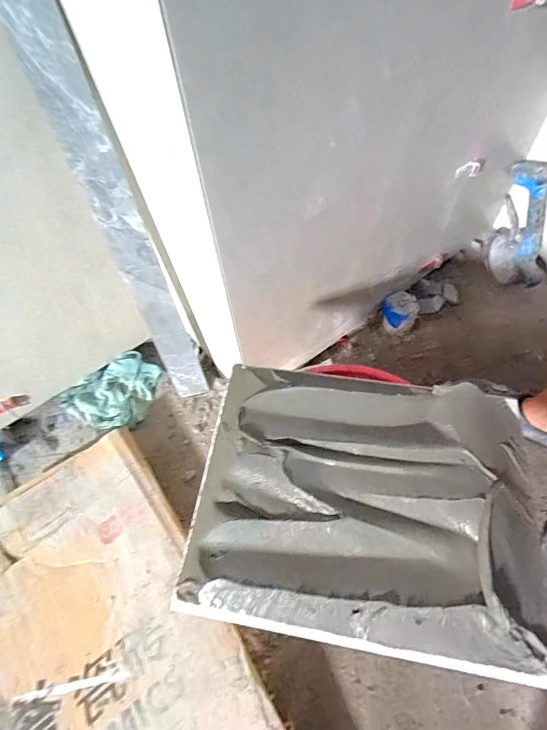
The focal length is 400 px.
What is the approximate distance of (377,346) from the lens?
1.005 m

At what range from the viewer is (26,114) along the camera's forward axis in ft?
1.648

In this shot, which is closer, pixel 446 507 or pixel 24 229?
pixel 446 507

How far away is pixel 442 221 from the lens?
935 millimetres

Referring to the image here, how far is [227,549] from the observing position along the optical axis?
0.434 metres

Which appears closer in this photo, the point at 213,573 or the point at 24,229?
the point at 213,573

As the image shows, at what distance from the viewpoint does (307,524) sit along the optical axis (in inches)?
17.05

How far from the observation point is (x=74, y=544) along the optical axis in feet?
2.396

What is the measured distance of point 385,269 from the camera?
2.933 ft

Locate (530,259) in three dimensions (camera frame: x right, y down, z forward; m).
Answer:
(0.654, -0.270, 1.013)

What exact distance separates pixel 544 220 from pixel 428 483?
0.897 metres

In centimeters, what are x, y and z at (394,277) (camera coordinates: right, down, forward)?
(29.0, -21.0, 94.9)

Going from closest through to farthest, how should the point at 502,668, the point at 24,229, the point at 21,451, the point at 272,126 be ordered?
the point at 502,668 → the point at 272,126 → the point at 24,229 → the point at 21,451

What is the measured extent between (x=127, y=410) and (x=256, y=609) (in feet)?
1.919

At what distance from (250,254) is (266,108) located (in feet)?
0.664

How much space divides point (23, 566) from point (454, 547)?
2.342ft

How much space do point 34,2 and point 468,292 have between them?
1046mm

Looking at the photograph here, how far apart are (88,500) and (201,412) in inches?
11.12

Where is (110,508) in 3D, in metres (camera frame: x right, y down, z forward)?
(-0.301, 0.265, 0.755)

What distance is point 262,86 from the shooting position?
41.4 centimetres

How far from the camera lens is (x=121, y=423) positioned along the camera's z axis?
2.926ft

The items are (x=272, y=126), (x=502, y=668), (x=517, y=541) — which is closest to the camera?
(x=502, y=668)

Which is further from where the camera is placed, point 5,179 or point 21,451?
point 21,451
